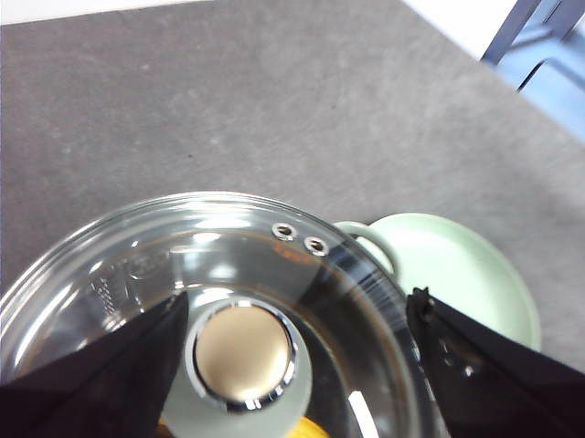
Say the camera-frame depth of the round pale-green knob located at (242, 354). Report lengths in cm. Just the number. 17.1
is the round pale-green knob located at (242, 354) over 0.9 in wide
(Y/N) Y
